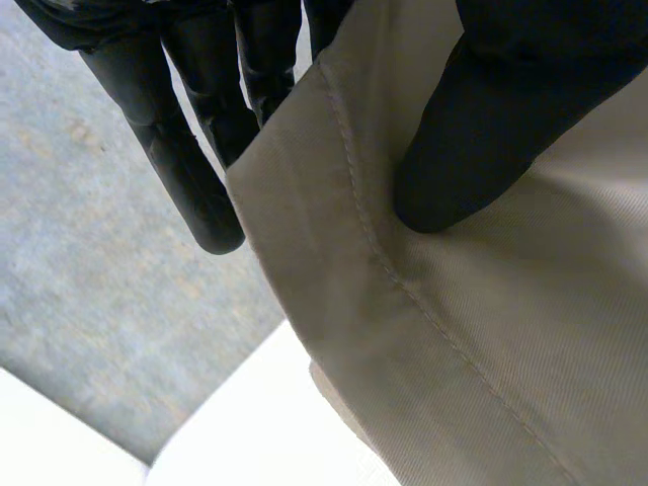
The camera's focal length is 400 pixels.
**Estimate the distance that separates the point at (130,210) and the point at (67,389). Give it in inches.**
11.3 inches

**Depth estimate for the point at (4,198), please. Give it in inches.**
21.3 inches

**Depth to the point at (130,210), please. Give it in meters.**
0.580 meters

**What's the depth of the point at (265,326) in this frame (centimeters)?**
65.3 centimeters

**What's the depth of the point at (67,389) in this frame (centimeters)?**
59.3 centimeters

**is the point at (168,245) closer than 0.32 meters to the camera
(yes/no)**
No

